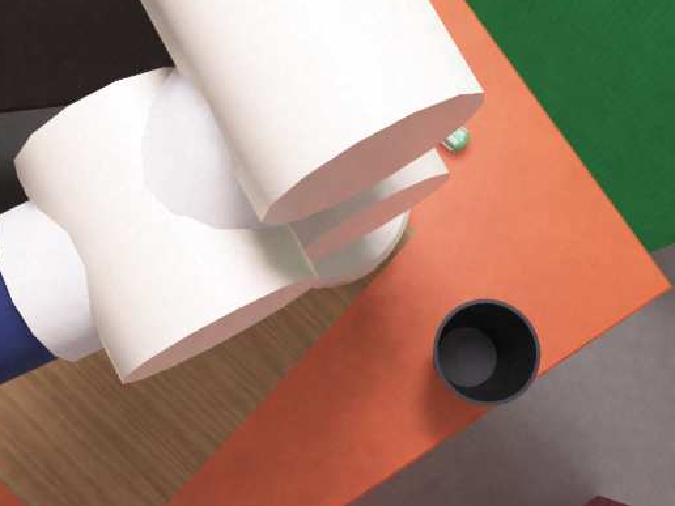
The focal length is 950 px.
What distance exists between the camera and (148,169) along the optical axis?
40.8 centimetres

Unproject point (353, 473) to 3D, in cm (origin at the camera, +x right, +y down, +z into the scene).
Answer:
(1.2, 16.8, 72.6)

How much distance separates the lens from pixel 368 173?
1.361 feet

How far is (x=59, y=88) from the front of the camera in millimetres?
622

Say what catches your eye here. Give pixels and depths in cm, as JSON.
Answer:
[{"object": "cup", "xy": [487, 352], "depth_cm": 73.9}]

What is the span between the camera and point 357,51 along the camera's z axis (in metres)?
0.351

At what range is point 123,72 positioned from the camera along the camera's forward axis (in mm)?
609

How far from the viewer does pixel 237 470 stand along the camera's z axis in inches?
28.45

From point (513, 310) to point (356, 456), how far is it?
170 millimetres

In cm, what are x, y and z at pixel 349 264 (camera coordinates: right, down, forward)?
(0.9, 0.9, 71.4)

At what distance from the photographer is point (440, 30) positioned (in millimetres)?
379

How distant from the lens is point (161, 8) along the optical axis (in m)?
0.383
